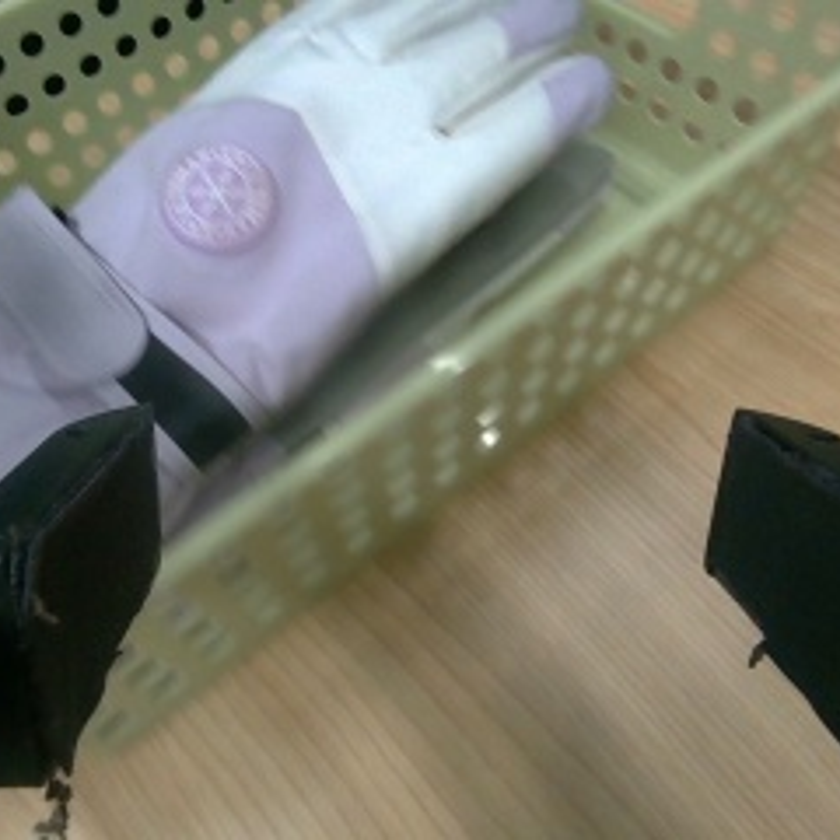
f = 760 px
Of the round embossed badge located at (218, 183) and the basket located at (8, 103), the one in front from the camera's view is the round embossed badge.
